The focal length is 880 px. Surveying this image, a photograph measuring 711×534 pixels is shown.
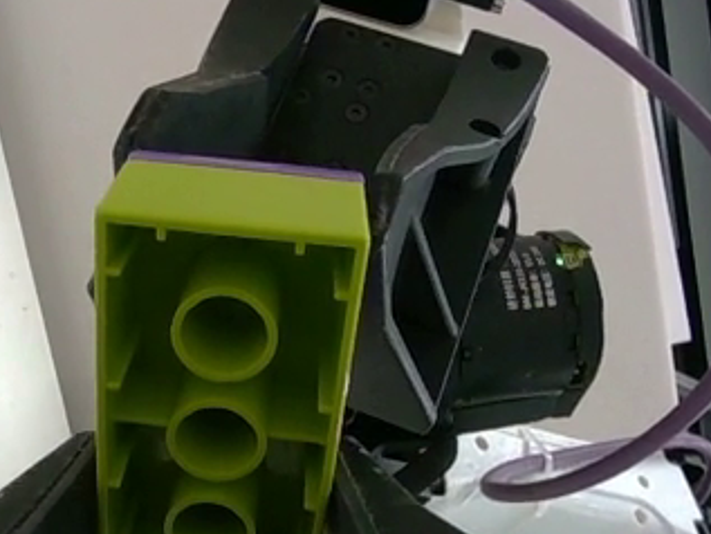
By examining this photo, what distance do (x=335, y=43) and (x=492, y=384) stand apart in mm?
122

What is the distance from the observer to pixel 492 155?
20.4cm

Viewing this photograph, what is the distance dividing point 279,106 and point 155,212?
5.17 inches

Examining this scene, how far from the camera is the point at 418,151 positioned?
0.584ft

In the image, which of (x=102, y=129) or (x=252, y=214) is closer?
(x=252, y=214)

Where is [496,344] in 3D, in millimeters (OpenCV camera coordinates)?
(45, 25, 286)

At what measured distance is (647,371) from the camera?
0.833 m

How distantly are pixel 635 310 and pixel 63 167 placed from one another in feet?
1.744

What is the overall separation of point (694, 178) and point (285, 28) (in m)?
3.781

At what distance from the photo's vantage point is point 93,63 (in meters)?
0.761

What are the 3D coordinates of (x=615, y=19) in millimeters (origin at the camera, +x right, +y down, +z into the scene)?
(218, -207, 791)

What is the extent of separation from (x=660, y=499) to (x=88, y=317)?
52.4 centimetres

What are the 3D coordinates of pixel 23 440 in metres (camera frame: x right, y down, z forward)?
(-0.250, 0.130, 0.630)

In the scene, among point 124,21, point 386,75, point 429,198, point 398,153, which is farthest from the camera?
point 124,21

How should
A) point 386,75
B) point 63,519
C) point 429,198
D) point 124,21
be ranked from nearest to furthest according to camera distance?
point 63,519
point 429,198
point 386,75
point 124,21

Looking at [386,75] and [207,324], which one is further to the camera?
[386,75]

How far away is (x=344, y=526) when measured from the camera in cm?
11.4

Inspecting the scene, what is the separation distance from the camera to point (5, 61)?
0.756 m

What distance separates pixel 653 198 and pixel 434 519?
0.773 metres

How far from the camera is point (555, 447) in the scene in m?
0.406

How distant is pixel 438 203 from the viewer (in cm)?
21.1

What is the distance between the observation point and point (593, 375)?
0.296 m

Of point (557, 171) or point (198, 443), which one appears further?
point (557, 171)
